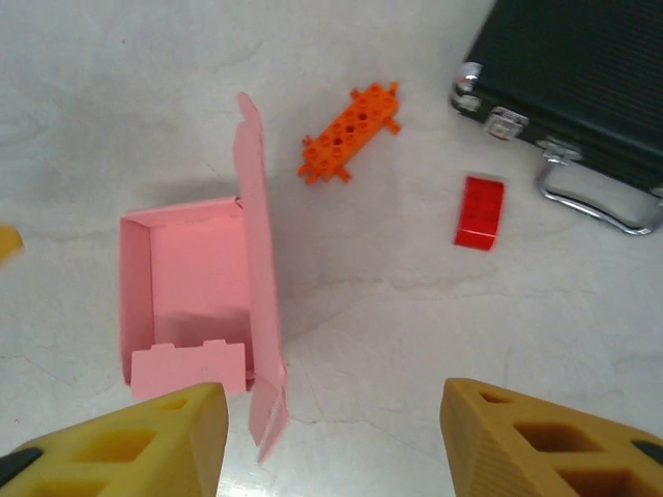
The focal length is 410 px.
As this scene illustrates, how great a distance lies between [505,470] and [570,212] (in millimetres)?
351

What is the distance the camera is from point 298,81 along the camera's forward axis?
39.9 centimetres

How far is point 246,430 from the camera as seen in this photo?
35.7cm

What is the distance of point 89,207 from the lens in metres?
0.41

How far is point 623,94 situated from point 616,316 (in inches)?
6.94

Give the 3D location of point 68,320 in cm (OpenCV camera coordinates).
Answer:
(-25.0, 6.8, 39.1)

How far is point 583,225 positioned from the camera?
0.35 metres

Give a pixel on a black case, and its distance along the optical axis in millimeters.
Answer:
[580, 83], 301 millimeters

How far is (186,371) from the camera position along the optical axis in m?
0.33

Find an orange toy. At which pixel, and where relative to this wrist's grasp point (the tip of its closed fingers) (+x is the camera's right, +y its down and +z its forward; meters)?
[350, 132], offset (0.020, -0.143, 0.278)

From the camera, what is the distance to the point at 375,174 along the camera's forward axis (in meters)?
0.38

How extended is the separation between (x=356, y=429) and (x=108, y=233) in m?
0.30

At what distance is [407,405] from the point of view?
0.35 metres

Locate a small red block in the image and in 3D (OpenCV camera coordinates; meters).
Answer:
[479, 212], at (0.128, -0.031, 0.342)

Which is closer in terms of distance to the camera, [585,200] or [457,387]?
[457,387]

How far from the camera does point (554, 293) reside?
13.57 inches

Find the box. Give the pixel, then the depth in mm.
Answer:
(197,280), 381 mm

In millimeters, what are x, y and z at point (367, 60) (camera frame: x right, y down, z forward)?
(39, -184, 394)

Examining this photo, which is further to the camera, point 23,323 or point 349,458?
point 23,323

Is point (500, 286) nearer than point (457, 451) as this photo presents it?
No

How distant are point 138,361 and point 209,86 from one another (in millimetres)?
271
